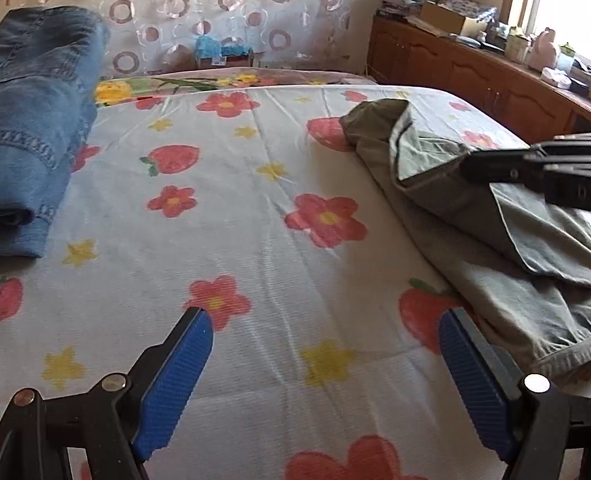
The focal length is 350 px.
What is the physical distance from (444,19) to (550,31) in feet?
1.86

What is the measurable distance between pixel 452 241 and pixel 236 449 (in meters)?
0.17

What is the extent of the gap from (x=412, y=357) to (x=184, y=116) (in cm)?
29.6

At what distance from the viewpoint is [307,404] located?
136 millimetres

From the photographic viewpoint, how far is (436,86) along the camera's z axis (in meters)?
1.54

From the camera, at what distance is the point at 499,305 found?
16.3cm

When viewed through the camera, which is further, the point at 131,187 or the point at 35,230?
the point at 131,187

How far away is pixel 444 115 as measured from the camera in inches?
15.40

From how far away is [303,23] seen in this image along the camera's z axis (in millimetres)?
1741

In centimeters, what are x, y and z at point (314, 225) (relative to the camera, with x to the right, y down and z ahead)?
(1.2, -0.9, 21.9)

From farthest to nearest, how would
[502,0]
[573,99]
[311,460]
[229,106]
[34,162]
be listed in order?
[502,0] > [573,99] > [229,106] > [34,162] > [311,460]

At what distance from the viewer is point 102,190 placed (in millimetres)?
228

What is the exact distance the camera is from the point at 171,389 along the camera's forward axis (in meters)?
0.08

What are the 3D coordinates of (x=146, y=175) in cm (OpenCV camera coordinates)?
(-11.4, -4.7, 24.4)

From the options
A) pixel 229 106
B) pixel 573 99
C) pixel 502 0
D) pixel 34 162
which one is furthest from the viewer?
pixel 502 0

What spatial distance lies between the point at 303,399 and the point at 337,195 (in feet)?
0.49

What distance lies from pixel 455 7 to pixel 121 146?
6.338 feet

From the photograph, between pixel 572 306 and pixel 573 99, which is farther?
pixel 573 99

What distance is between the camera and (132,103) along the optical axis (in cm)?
34.1

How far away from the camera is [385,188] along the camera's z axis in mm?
247

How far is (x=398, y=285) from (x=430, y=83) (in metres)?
1.74

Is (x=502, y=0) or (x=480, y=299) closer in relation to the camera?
(x=480, y=299)

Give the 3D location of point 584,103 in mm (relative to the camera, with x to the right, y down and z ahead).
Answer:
(1096, -518, 914)
